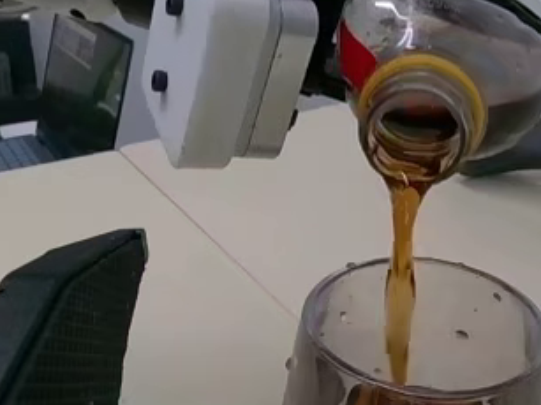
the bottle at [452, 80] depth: 16.1 cm
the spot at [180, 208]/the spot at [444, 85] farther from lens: The spot at [180, 208]
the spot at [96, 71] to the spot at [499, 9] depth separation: 72.9 cm
